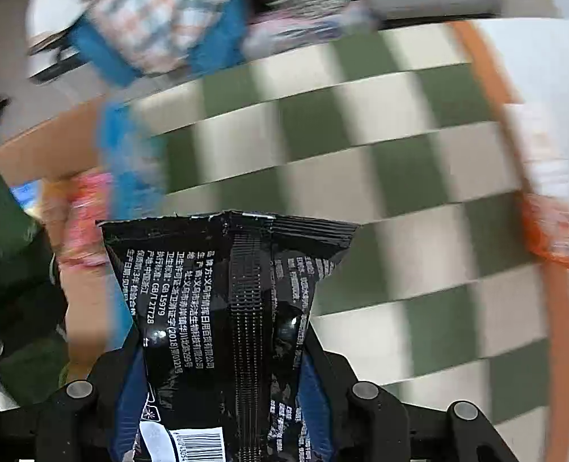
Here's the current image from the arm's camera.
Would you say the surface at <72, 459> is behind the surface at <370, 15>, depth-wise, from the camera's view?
No
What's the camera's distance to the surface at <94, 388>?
3.1 in
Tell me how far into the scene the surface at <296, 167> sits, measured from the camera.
13.6 in
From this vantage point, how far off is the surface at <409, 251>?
12.4 in
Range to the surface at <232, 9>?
28.5 in
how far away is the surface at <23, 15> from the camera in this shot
64.9 in
